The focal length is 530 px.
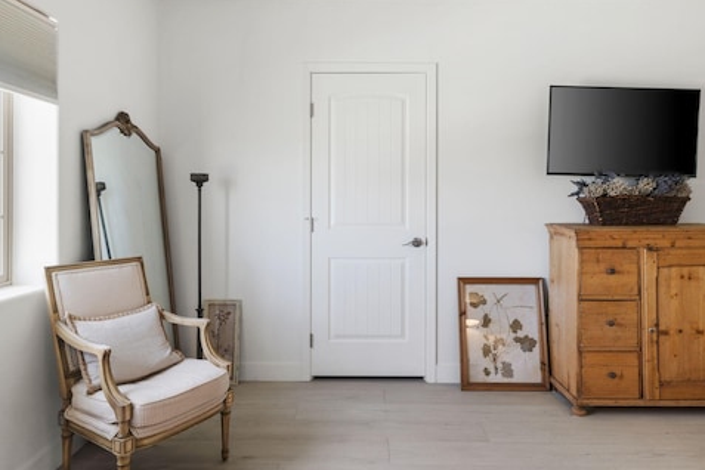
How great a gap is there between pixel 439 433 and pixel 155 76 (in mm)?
2829

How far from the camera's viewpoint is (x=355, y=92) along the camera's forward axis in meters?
3.55

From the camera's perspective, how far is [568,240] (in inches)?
124

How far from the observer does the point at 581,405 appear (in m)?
3.08

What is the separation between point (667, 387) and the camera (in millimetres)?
3040

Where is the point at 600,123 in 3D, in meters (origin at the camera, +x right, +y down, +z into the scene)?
(1.57, -0.71, 3.33)

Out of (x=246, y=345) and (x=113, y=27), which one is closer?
(x=113, y=27)

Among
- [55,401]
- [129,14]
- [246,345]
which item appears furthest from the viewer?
[246,345]

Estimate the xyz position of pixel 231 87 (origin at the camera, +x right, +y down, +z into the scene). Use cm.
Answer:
(-82, -100, 357)

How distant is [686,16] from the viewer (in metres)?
3.46

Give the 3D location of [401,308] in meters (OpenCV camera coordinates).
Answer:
(0.33, 0.49, 3.65)

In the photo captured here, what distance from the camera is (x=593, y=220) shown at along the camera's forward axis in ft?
10.7

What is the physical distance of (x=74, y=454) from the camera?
2.65m

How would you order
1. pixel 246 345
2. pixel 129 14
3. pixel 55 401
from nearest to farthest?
pixel 55 401 → pixel 129 14 → pixel 246 345

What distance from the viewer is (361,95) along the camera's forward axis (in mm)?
3553

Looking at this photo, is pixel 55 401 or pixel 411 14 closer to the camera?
pixel 55 401

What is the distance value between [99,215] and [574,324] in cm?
266

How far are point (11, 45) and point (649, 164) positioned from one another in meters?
3.49

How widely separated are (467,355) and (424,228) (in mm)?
879

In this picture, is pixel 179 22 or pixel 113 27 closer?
pixel 113 27

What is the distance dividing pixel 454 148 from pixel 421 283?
0.93 m

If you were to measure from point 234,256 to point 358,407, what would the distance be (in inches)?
50.4

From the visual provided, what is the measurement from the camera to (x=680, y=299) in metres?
3.02
